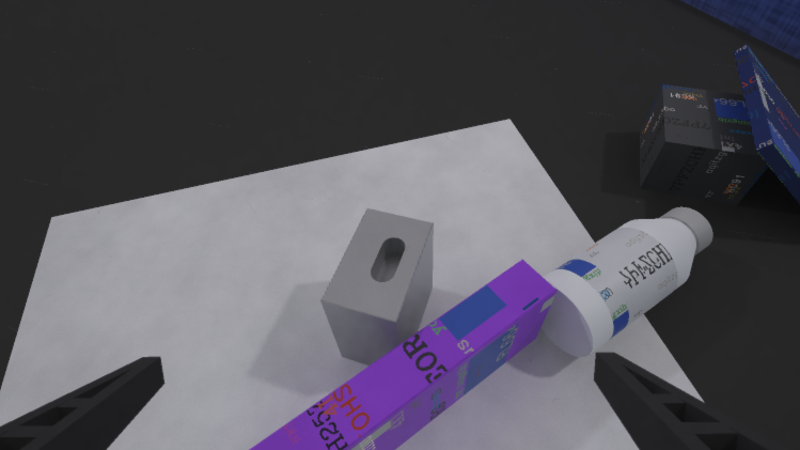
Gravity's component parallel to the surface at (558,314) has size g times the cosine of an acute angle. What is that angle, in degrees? Approximately 0°
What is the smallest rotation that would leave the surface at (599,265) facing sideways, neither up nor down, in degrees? Approximately 77°
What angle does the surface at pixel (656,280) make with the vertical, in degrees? Approximately 44°
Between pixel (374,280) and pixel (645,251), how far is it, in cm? Approximately 14.9 centimeters
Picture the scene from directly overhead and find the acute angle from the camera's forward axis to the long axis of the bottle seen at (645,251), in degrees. Approximately 61°
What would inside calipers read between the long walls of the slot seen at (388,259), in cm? Approximately 1.2 centimeters
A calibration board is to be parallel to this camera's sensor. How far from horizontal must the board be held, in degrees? Approximately 39°
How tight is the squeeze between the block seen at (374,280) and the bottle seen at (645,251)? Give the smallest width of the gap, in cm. Approximately 5.7 centimeters
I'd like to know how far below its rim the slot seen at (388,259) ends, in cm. Approximately 1.3 centimeters
